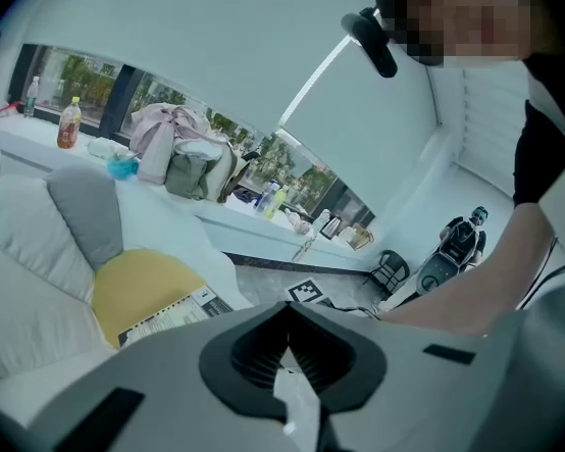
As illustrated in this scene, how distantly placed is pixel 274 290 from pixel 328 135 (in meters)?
1.179

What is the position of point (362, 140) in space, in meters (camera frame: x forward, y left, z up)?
(1.080, -0.652, 0.710)

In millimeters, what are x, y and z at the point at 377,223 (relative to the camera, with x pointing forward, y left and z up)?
(1965, -1353, 31)

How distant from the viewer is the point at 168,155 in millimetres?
513

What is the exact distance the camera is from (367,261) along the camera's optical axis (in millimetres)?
2219

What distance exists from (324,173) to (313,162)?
20.8 cm

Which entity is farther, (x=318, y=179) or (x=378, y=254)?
(x=378, y=254)

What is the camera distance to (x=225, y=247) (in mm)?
905

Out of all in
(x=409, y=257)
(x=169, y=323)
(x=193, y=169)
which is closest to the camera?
(x=169, y=323)

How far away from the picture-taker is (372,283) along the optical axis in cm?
250.9

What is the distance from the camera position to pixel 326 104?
2.672 ft

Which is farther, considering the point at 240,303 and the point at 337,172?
the point at 337,172

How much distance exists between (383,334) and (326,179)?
4.971ft

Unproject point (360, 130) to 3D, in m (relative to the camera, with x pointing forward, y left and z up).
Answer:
(1.016, -0.607, 0.761)

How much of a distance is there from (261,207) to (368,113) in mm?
1113

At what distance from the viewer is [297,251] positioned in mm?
1218

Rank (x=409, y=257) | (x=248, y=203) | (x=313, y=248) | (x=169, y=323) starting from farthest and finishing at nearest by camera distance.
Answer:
(x=409, y=257), (x=313, y=248), (x=248, y=203), (x=169, y=323)

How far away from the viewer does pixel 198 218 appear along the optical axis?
664 millimetres

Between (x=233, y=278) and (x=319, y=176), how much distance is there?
1.160m

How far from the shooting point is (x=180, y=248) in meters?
0.529

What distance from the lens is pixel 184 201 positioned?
0.615m

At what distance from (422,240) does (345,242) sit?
5.977 ft

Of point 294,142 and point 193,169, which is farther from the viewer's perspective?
point 294,142
